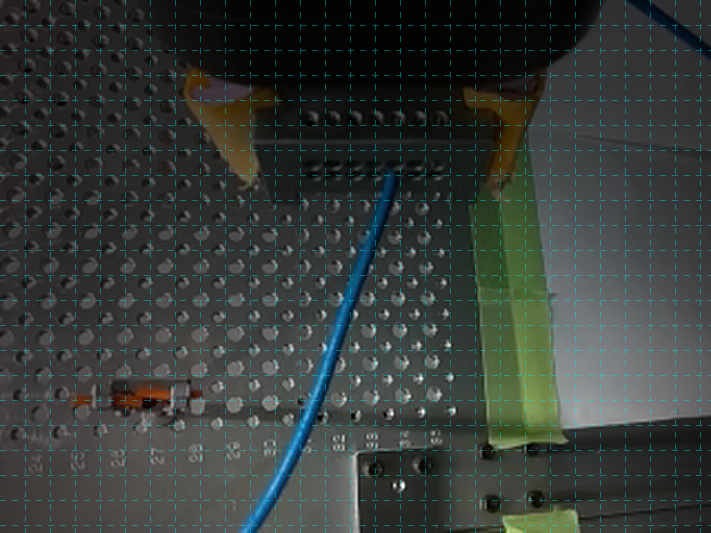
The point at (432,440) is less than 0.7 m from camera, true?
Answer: yes
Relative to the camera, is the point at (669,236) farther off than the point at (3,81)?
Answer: yes
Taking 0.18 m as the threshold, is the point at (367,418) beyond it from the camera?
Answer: yes
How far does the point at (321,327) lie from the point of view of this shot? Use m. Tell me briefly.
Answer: The camera is 0.407 m from the point at (321,327).
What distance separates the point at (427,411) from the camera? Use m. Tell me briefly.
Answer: It's roughly 0.410 m from the lens.
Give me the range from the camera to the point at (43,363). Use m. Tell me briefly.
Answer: Maybe 0.370 m.
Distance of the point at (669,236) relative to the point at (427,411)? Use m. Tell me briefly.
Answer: Estimated: 0.229 m.
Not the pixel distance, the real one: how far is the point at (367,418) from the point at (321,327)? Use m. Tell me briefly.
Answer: Around 0.061 m.
